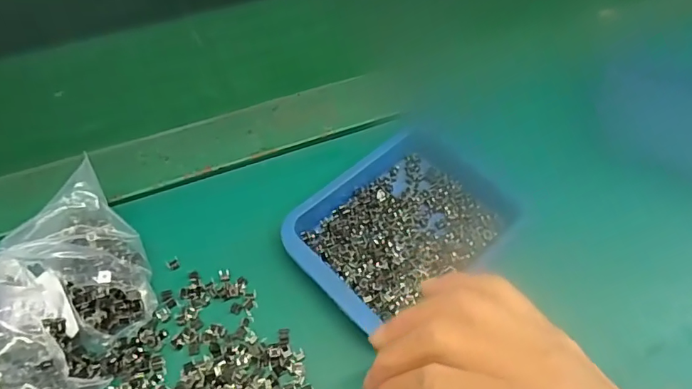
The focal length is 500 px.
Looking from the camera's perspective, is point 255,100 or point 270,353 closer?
point 270,353

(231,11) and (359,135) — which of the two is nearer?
(359,135)

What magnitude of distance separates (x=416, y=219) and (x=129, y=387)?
0.708ft

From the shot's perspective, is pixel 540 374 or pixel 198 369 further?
pixel 198 369

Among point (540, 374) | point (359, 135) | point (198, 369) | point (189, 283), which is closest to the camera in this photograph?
point (540, 374)

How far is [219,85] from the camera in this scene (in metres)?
0.446

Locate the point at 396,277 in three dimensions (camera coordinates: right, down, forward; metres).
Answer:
(0.034, 0.056, 0.337)

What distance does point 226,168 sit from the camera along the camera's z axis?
38.5 cm

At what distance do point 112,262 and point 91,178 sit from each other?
0.058 metres

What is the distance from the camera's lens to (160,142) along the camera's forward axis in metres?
0.395

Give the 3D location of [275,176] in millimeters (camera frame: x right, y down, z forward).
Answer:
(-55, -14, 389)

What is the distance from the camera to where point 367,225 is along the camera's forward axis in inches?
14.13

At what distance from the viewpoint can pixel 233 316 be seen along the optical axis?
32.2 cm

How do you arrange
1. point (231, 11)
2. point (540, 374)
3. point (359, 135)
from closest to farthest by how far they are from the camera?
point (540, 374) < point (359, 135) < point (231, 11)

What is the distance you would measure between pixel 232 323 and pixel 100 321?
0.079 meters

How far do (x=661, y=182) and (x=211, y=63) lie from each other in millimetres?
403

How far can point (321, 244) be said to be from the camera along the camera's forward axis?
1.146 feet

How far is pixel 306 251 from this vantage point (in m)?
0.327

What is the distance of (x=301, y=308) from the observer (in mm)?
329

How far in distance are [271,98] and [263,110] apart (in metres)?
0.022

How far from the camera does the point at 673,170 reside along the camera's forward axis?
0.411m

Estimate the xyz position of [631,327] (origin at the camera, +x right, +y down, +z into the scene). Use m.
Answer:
(0.198, 0.092, 0.344)
